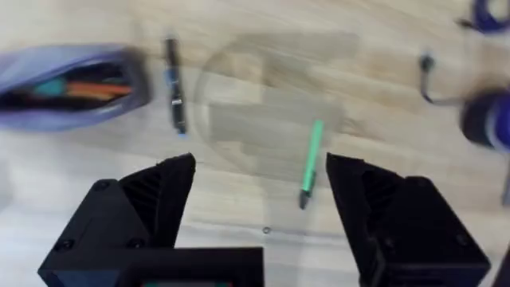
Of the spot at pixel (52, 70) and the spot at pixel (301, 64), the spot at pixel (52, 70) is higher.
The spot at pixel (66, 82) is 34 mm above the tabletop.
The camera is 418 mm above the tabletop.
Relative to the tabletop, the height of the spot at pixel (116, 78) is 27 mm.
